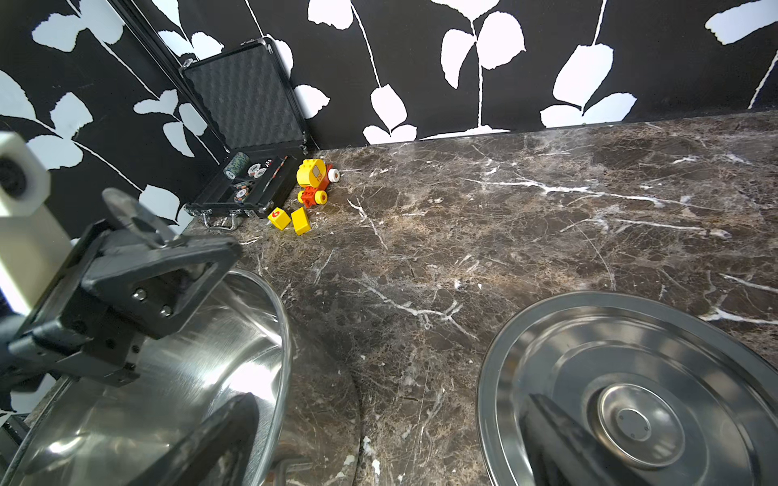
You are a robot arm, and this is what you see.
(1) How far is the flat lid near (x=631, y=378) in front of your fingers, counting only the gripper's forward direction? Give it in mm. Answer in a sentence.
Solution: For the fingertips to be even with the flat lid near (x=631, y=378), the arm must advance 117 millimeters.
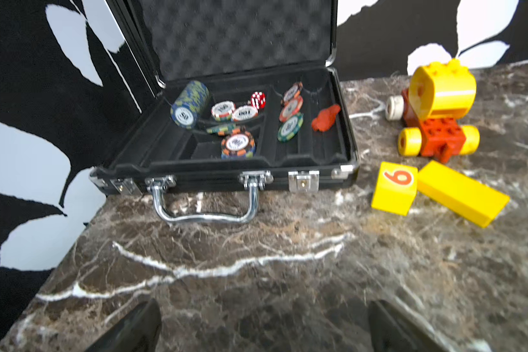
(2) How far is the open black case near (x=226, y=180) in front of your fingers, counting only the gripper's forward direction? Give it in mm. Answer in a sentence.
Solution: For the fingertips to be even with the open black case near (x=226, y=180), the arm must advance 133 millimeters.
